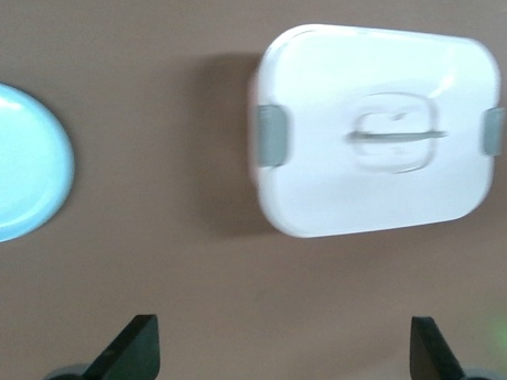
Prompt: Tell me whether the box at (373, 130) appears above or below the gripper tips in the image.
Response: above

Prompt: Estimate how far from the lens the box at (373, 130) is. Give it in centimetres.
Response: 49.8

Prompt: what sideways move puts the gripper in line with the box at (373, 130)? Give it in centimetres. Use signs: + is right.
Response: 8.2

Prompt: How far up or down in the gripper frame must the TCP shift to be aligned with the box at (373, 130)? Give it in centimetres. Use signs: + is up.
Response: 8.9

